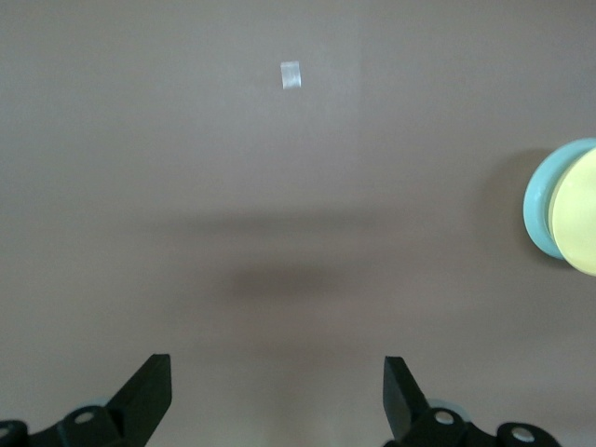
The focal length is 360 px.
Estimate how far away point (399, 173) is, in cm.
50.8
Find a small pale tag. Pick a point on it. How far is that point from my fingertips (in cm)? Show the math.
Where the fingertips would meet: at (278, 364), depth ≈ 16.4 cm
Small pale tag: at (291, 74), depth ≈ 47.0 cm
Forward = object depth − fingertip depth = 47.0 − 16.4 = 30.6 cm
Right of the fingertips ≈ -0.3 cm
Down from the fingertips ≈ -26.2 cm
Straight-line distance = √(forward² + right² + down²) = √(30.6² + (-0.3)² + (-26.2)²) = 40.3 cm
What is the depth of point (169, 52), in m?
0.46
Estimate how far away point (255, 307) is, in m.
0.55
